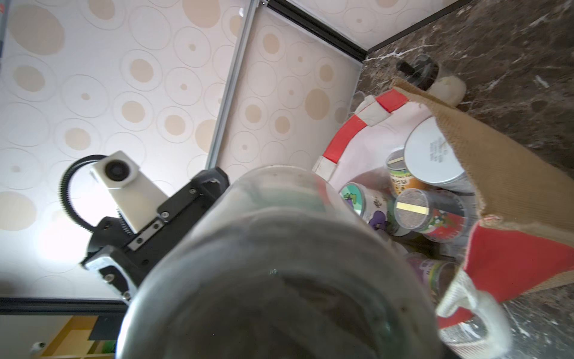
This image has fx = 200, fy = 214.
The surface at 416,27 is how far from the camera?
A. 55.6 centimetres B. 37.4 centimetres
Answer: A
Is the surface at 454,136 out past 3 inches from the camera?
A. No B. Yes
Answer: B
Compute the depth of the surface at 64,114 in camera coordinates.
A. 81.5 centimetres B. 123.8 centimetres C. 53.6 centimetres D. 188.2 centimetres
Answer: C
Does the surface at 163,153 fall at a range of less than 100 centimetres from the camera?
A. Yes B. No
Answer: A
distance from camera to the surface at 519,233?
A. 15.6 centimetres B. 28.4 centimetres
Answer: A
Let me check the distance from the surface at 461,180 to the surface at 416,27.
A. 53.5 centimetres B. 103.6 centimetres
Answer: A
